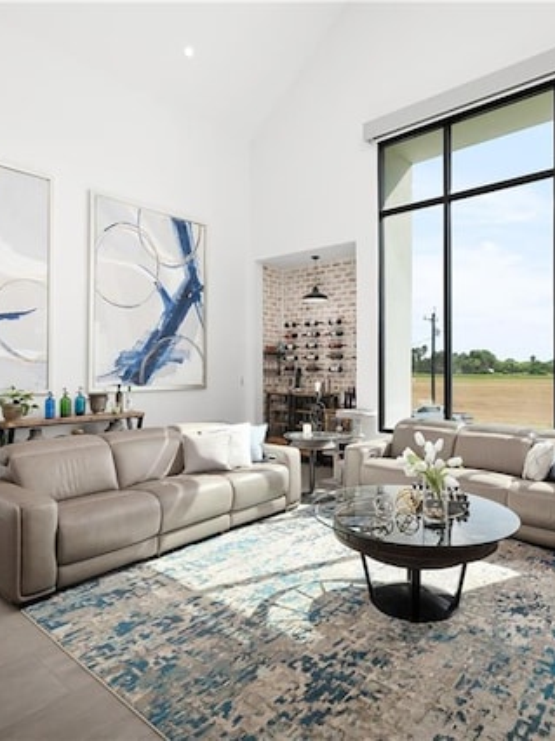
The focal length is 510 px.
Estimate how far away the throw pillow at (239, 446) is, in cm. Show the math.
Edges: (239, 423), (240, 468)
Actual size: about 39.0 cm
Size in the image = sqrt((240 - 239)^2 + (468 - 423)^2) = 45 px
Distance from the camera = focal length * actual size / size in the image = 510 * 39.0 / 45 = 442.0 cm
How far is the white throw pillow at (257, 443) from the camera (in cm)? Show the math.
Edges: (259, 424), (256, 462)
Actual size: about 35.9 cm
Size in the image = sqrt((259 - 256)^2 + (462 - 424)^2) = 38 px
Distance from the camera = focal length * actual size / size in the image = 510 * 35.9 / 38 = 481.8 cm
